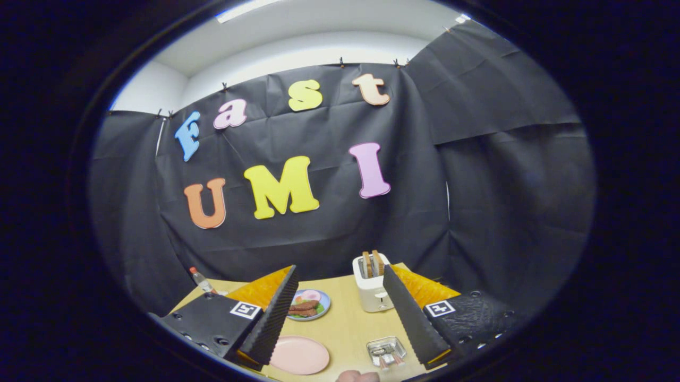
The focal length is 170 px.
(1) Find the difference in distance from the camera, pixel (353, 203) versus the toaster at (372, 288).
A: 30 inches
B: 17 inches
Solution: B
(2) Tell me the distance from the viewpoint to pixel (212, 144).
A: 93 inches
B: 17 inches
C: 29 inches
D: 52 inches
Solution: C
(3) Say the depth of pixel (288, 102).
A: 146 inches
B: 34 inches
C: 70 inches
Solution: B
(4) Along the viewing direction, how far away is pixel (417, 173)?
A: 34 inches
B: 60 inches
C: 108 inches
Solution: A
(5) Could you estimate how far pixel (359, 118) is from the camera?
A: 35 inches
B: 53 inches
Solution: A
